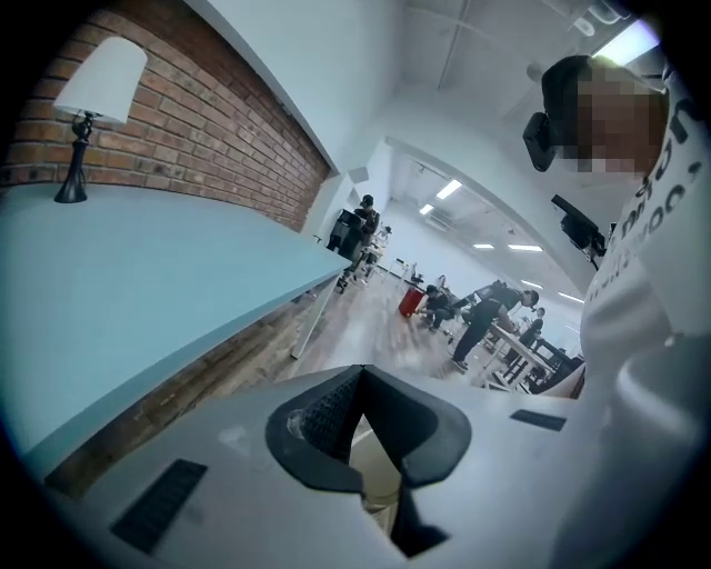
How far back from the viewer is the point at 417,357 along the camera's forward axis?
188.5 centimetres

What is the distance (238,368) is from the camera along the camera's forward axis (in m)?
0.767

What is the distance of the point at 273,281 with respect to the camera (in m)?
0.303

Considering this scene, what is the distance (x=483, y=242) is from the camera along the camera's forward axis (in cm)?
451.5

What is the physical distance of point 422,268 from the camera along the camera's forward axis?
514.1cm

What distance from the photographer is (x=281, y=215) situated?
137.1cm

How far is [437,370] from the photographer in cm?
179.8

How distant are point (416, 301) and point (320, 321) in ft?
6.671

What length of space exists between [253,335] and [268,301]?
1.058 meters

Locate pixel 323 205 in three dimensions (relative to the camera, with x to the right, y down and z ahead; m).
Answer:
(-0.393, -0.896, 1.781)

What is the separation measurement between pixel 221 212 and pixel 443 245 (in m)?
5.440

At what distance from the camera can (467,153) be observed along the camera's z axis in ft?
4.830

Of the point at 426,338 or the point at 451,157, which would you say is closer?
the point at 451,157

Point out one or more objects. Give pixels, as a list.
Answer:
- lamp (98,88)

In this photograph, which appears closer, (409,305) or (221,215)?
(221,215)

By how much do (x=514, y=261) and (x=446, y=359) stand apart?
462.6 centimetres

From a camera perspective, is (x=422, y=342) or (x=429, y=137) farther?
(x=422, y=342)

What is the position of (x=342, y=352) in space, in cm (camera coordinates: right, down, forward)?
(-13.5, 58.9, 137.1)
